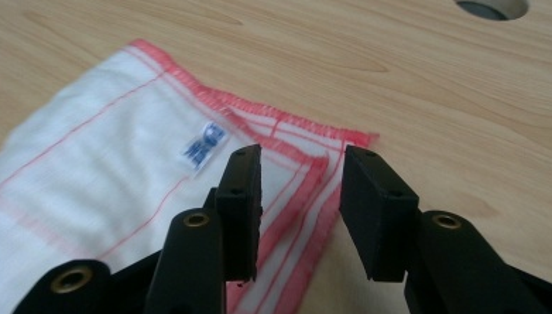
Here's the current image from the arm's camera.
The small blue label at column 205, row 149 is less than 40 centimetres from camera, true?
yes

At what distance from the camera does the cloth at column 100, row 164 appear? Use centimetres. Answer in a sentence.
It's about 14.7 centimetres away.

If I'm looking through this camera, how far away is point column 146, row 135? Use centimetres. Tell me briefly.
Maybe 15.4 centimetres.

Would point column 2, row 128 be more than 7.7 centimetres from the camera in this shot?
yes

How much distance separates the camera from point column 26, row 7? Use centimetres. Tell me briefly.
Depth: 21.5 centimetres.

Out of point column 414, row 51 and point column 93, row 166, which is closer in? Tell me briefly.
Point column 93, row 166, it seems.

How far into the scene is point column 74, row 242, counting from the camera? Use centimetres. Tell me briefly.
Looks like 12.6 centimetres.

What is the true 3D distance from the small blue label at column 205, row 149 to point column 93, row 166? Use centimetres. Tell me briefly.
Close to 5.4 centimetres.

